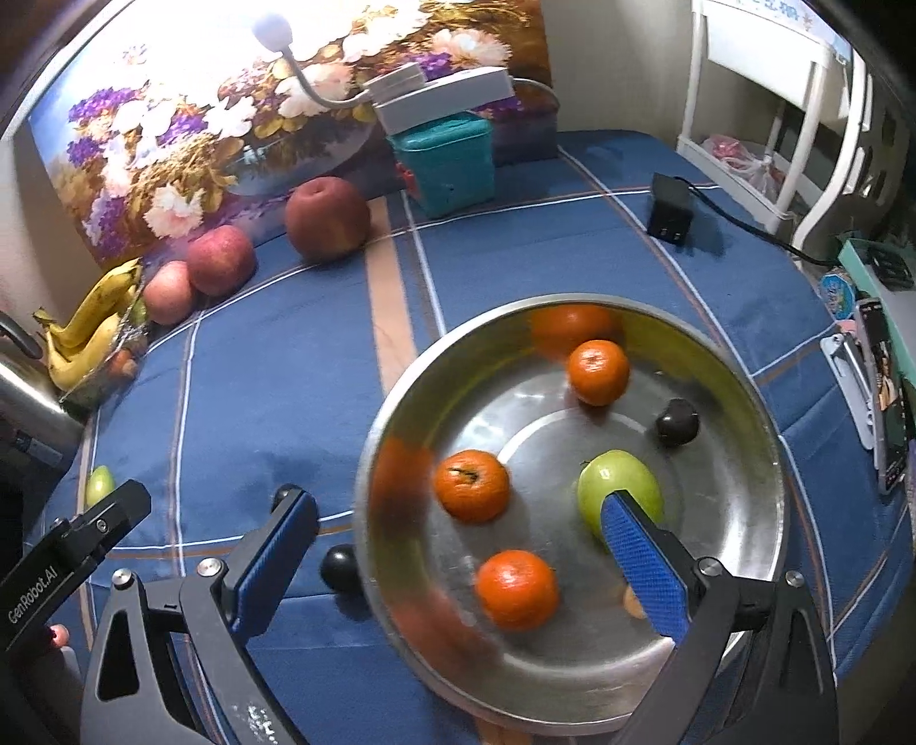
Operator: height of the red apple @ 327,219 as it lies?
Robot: around 2.5 in
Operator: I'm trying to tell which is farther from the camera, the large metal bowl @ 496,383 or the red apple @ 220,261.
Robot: the red apple
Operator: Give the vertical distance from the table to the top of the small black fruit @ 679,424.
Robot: around 0.8 in
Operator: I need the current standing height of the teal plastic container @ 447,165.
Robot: around 3.2 in
